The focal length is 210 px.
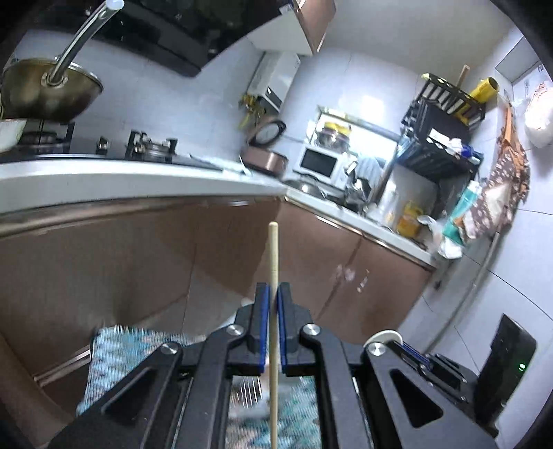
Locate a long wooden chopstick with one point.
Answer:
(273, 262)

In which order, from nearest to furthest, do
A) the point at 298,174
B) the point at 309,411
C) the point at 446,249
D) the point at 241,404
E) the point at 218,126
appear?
1. the point at 241,404
2. the point at 309,411
3. the point at 446,249
4. the point at 218,126
5. the point at 298,174

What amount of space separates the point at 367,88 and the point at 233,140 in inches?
45.47

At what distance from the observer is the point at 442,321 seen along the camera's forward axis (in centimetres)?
63.6

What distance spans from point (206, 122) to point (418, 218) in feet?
4.189

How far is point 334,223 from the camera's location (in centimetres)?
101.6

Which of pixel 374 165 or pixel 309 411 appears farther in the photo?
pixel 374 165

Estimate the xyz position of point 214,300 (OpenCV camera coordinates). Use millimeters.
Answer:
(-252, 288, 845)

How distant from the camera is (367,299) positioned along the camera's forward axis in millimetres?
1006

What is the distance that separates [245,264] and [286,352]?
3.117 ft

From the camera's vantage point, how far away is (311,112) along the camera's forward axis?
1479mm

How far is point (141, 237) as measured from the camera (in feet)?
1.201

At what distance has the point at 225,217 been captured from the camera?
25.59 inches

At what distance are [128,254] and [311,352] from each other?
1.338 feet

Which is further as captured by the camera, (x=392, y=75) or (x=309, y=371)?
(x=392, y=75)

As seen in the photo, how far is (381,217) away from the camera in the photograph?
140.4 centimetres

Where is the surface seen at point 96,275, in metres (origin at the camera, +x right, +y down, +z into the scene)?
(-0.324, 0.078, 0.281)

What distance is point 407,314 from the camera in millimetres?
934
